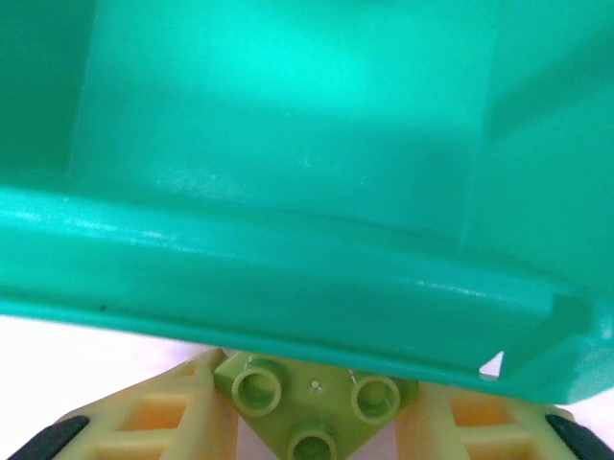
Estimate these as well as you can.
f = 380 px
- Determine whether the point at x=405, y=159 is positioned farther from the camera than the point at x=138, y=425. Answer yes or no.
- Yes
- What depth would a depth sensor at the camera report for the point at x=98, y=356? Roughly is fine.
- Approx. 10 cm
- What distance is the point at x=236, y=160 from the camera at? Roughly is fine.
- Approx. 10 cm
